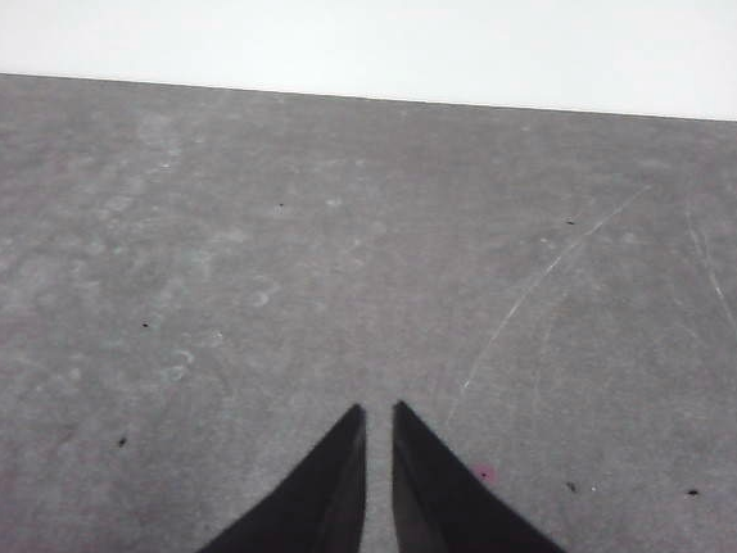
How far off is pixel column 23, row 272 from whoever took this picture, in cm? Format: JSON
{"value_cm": 36.2}
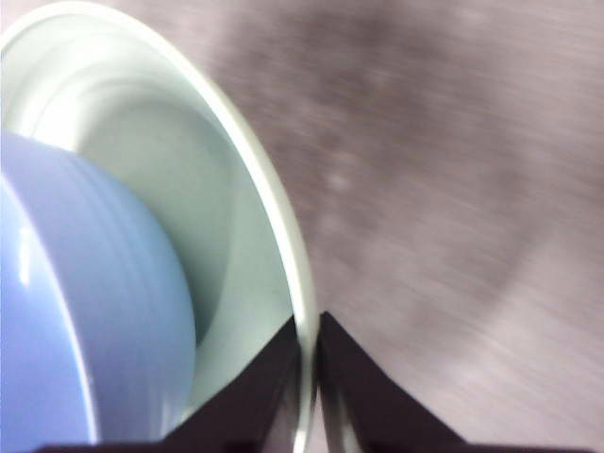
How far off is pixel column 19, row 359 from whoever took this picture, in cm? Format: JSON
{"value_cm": 17.3}
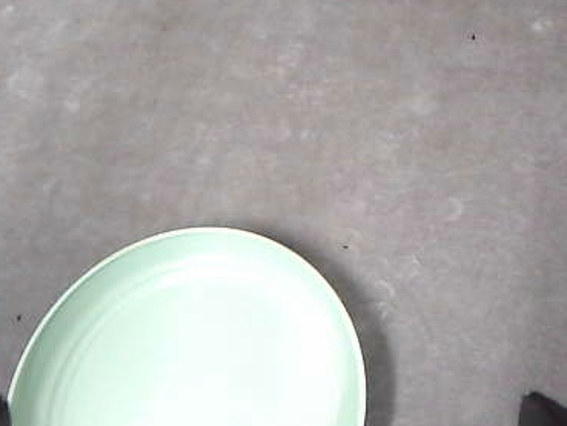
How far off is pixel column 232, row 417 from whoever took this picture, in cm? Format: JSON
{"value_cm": 37.1}
